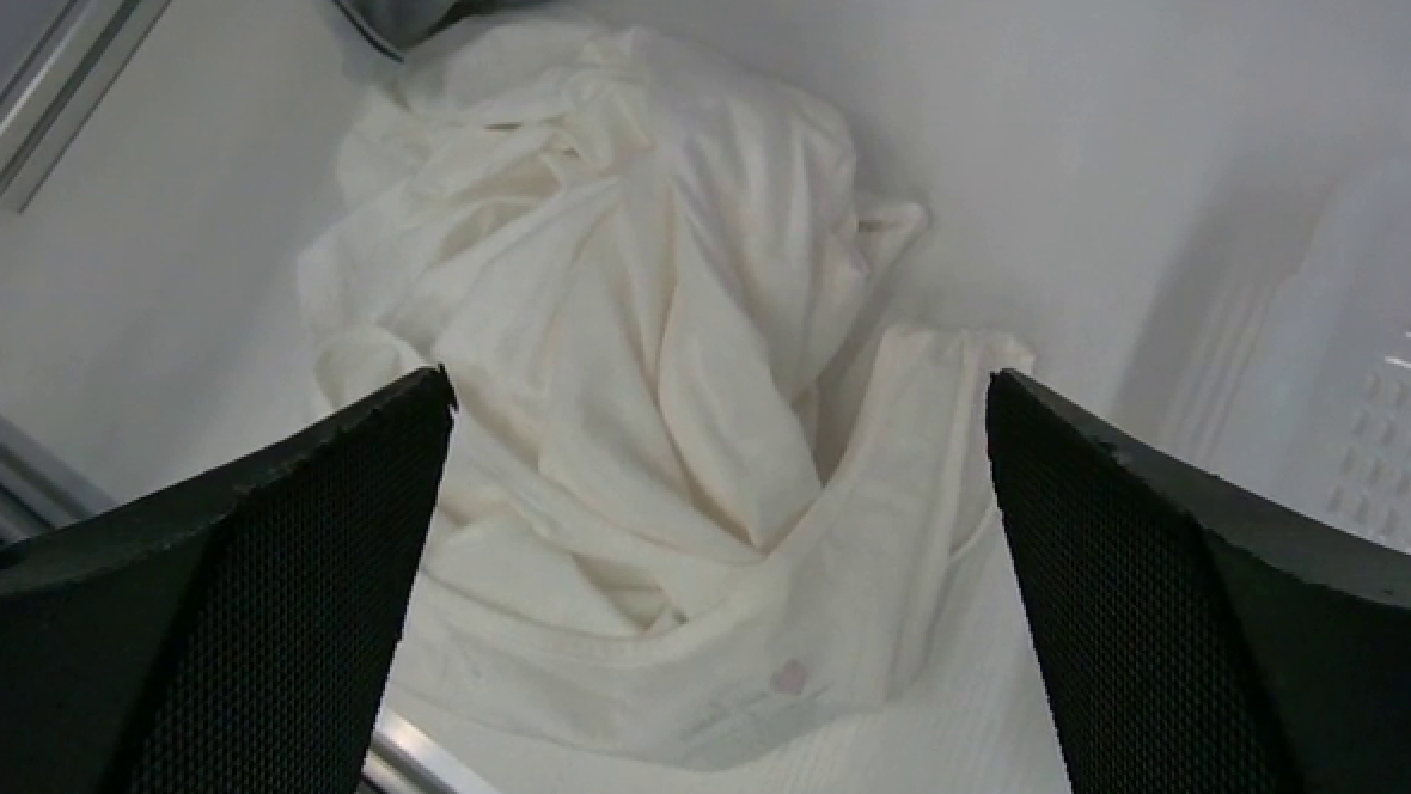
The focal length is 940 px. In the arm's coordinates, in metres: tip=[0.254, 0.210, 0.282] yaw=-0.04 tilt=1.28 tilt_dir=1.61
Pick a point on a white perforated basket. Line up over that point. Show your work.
White perforated basket: at (1364, 417)
Spot straight below the gripper: (875, 544)
Offset right in the picture ≈ 0.189 m
Offset up in the picture ≈ 0.045 m
Picture right, in the arm's axes = (cos(yaw), sin(yaw)) = (cos(-0.04), sin(-0.04)) = (0.999, -0.040)
Picture up, in the arm's axes = (-sin(yaw), cos(yaw)) = (0.040, 0.999)
Move = offset right × picture right + offset up × picture up = 0.189 × (0.999, -0.040) + 0.045 × (0.040, 0.999) = (0.191, 0.037) m
Target = tip + move = (0.254, 0.210) + (0.191, 0.037) = (0.445, 0.247) m
Distance to move = √(0.191² + 0.037²) = 0.195 m
Already lined up (within 0.02 m)? 0.195 ≥ 0.02, so no
